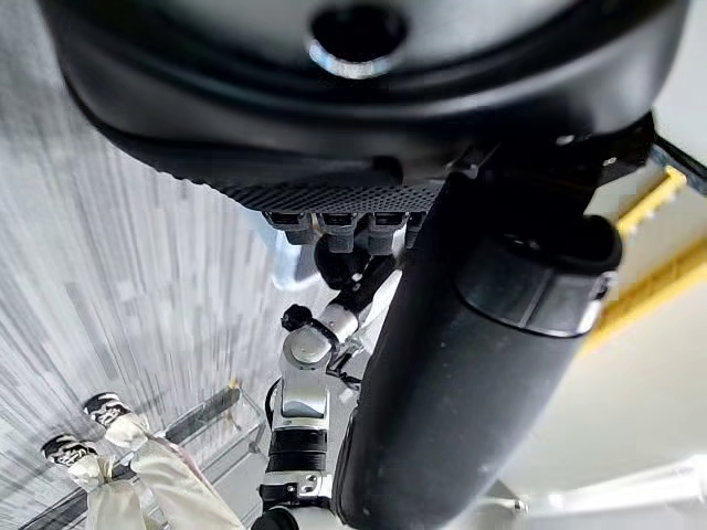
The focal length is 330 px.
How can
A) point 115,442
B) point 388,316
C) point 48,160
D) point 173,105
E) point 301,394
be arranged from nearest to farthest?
point 173,105 < point 388,316 < point 301,394 < point 48,160 < point 115,442

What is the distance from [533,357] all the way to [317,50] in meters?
0.07

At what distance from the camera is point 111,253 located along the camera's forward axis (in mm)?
798

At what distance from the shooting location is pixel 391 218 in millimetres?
134

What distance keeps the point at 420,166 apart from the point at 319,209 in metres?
0.04

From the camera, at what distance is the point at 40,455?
3.382 feet

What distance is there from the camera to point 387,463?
9.0cm

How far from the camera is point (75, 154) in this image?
0.60 m

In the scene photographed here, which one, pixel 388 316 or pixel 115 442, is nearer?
pixel 388 316

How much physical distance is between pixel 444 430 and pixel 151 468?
1367mm

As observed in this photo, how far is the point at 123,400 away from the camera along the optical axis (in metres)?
1.15

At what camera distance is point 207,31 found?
0.05 metres

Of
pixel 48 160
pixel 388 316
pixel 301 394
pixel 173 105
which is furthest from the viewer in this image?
pixel 48 160

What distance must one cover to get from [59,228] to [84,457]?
0.85 meters

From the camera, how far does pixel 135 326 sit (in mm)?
1001

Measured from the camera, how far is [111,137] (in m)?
0.06

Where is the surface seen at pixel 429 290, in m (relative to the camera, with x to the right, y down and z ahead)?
(0.012, 0.003, 0.066)

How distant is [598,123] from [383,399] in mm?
71

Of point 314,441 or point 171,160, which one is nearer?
point 171,160

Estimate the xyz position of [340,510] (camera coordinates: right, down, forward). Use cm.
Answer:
(-1.0, 8.4, 12.1)

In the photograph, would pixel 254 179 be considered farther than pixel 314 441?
No

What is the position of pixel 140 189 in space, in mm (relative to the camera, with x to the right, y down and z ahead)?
(-511, -199, 747)

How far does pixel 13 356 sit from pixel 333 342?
2.947 ft
